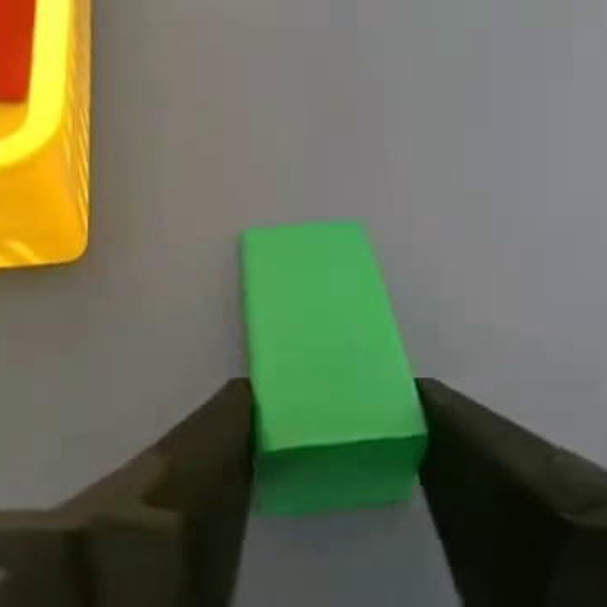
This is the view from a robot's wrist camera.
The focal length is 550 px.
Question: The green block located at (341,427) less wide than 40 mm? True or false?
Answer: true

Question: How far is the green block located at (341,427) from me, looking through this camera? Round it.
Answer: 9 cm

